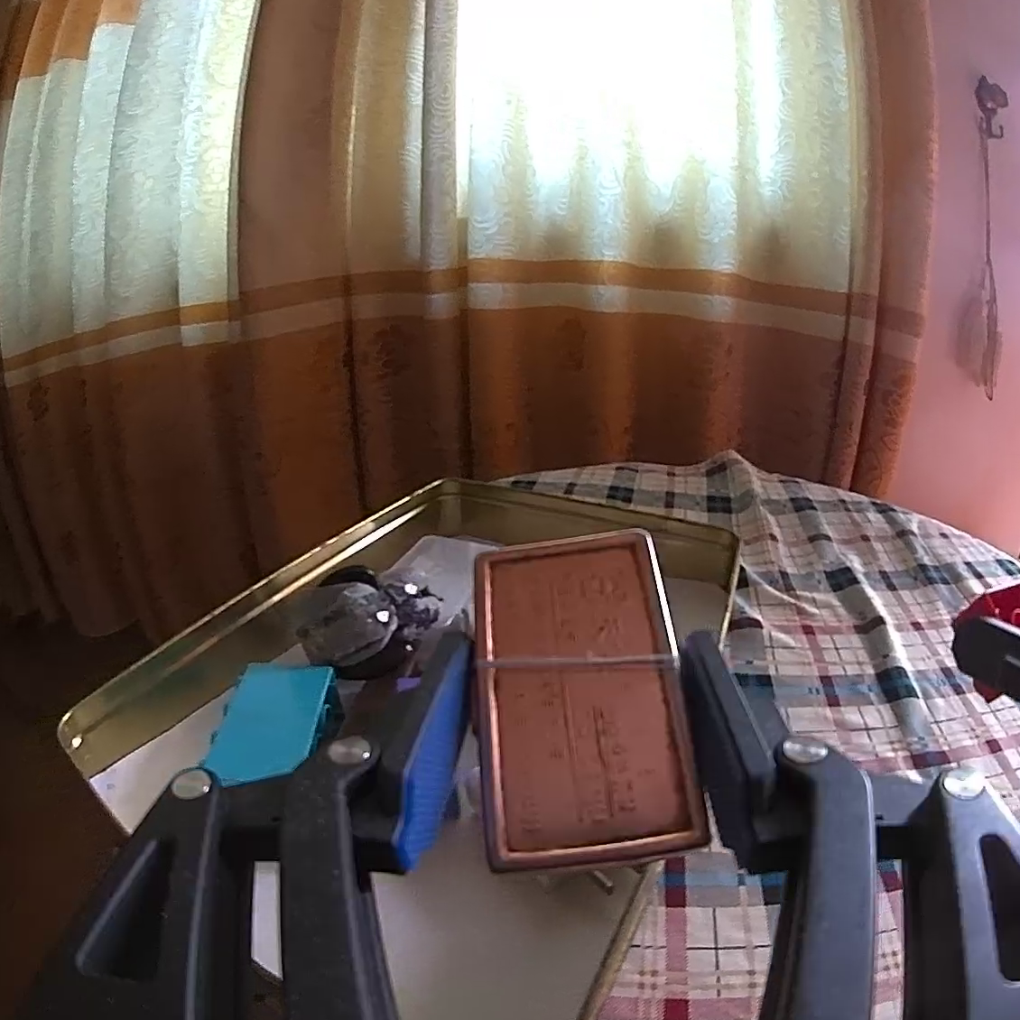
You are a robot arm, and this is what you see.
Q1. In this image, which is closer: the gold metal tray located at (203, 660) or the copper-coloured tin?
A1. The copper-coloured tin

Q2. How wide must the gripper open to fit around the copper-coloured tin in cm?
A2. 4.0 cm

